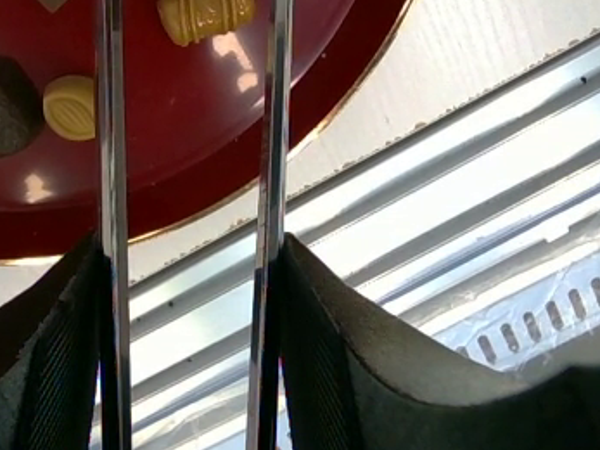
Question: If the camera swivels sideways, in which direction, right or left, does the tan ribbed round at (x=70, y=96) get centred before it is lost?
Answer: left

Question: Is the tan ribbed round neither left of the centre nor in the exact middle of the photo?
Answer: no

